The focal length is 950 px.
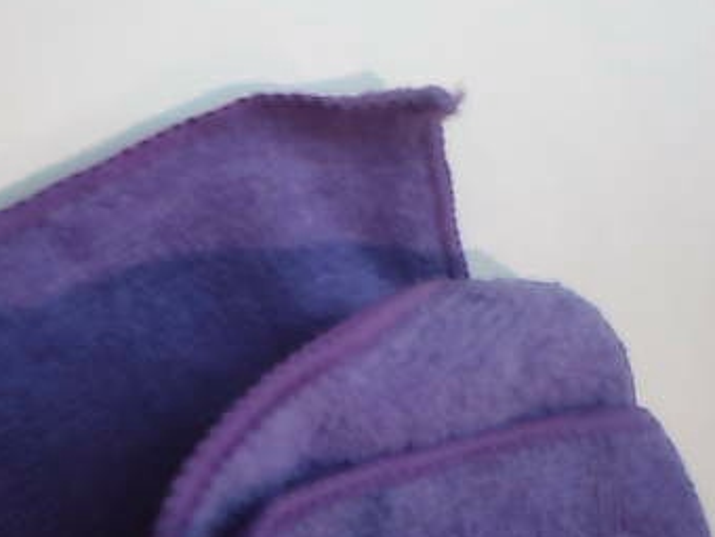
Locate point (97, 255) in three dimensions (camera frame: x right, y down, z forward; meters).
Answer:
(-0.045, -0.002, 0.161)

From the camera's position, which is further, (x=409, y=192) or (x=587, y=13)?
(x=587, y=13)

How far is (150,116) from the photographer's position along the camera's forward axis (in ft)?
0.557

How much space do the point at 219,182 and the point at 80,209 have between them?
0.025 m

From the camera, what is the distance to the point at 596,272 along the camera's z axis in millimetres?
230

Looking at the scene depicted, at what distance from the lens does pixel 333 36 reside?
189mm

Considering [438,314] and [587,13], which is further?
[587,13]

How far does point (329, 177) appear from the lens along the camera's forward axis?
0.597ft

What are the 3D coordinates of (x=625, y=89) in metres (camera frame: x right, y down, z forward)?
(0.063, -0.042, 0.231)

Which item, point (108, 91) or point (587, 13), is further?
point (587, 13)

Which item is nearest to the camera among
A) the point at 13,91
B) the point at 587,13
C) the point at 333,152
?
the point at 13,91

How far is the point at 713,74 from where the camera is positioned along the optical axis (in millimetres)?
247

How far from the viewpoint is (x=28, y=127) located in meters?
0.159

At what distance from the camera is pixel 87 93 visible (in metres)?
0.164

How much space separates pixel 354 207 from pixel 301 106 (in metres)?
0.022

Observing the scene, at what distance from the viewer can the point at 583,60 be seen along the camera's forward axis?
22.4 cm

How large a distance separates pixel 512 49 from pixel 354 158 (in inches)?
2.01

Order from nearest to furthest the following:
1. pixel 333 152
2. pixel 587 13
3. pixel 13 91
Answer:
pixel 13 91
pixel 333 152
pixel 587 13

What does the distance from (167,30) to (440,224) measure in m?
0.066

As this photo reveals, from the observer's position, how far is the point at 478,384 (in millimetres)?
186

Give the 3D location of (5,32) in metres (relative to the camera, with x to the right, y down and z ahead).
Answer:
(-0.059, -0.039, 0.156)

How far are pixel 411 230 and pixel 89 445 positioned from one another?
76 mm

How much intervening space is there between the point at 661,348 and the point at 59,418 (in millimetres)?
152
